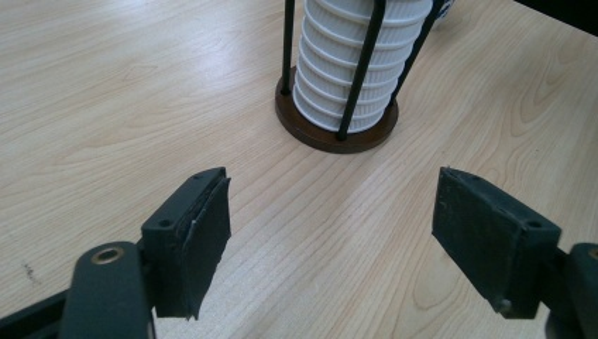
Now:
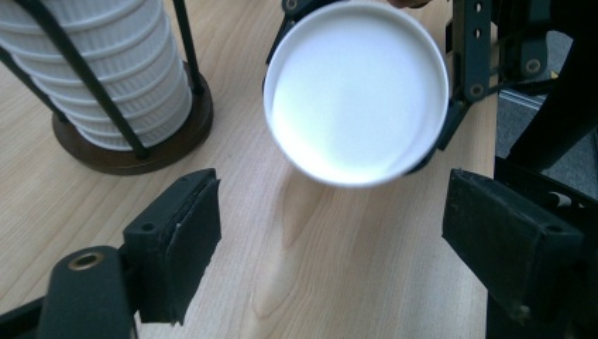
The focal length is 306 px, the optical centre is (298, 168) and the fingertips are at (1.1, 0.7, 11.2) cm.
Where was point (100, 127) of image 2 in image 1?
[325, 104]
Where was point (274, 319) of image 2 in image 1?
[431, 314]
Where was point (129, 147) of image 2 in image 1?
[332, 128]
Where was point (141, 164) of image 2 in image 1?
[335, 144]
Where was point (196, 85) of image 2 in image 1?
[392, 97]
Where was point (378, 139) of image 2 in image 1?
out of view
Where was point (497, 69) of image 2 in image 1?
out of view
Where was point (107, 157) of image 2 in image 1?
[313, 130]
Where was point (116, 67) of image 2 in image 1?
[384, 59]
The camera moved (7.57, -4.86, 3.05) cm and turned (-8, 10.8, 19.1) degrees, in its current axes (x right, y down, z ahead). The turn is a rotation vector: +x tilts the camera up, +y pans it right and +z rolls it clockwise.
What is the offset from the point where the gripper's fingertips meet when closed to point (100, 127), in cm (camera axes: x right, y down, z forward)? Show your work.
In image 1: (325, 104)
Lens distortion: small
With the camera's turn undone = (325, 104) rotated by (8, -10.8, -19.1) degrees = (237, 62)
Shift in x = 237 − 100 = 137 px
Pixels from centre = 237 − 298 = -61 px
Depth = (focal length × move right − pixels from centre × move ahead) / shift = (306 × 7.57 − (-61) × 3.05) / 137 = (2316.42 − (-186.05)) / 137 = 2502.47 / 137 = 18.3 cm
Right of the camera = (x − centre x) × depth / focal length = (100 − 298) × 18.3 / 306 = -11.8 cm
Down from the camera = (y − centre y) × depth / focal length = (127 − 168) × 18.3 / 306 = -2.5 cm
From the fingertips = (right, down, depth) − fingertips = (-11.8, -2.5, 18.3) − (1.1, 0.7, 11.2) = (-12.9, -3.2, 7.1) cm
Between the fingers? no
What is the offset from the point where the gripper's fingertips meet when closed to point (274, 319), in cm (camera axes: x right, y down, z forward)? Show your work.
In image 1: (431, 314)
Lens distortion: small
With the camera's turn undone = (431, 314) rotated by (8, -10.8, -19.1) degrees = (392, 221)
Shift in x = 392 − 274 = 118 px
Pixels from centre = 392 − 298 = 94 px
Depth = (focal length × move right − pixels from centre × move ahead) / shift = (306 × 7.57 − 94 × 3.05) / 118 = (2316.42 − 286.7) / 118 = 2029.72 / 118 = 17.2 cm
Right of the camera = (x − centre x) × depth / focal length = (274 − 298) × 17.2 / 306 = -1.3 cm
Down from the camera = (y − centre y) × depth / focal length = (319 − 168) × 17.2 / 306 = 8.5 cm
From the fingertips = (right, down, depth) − fingertips = (-1.3, 8.5, 17.2) − (1.1, 0.7, 11.2) = (-2.4, 7.8, 6.0) cm
Between the fingers? no
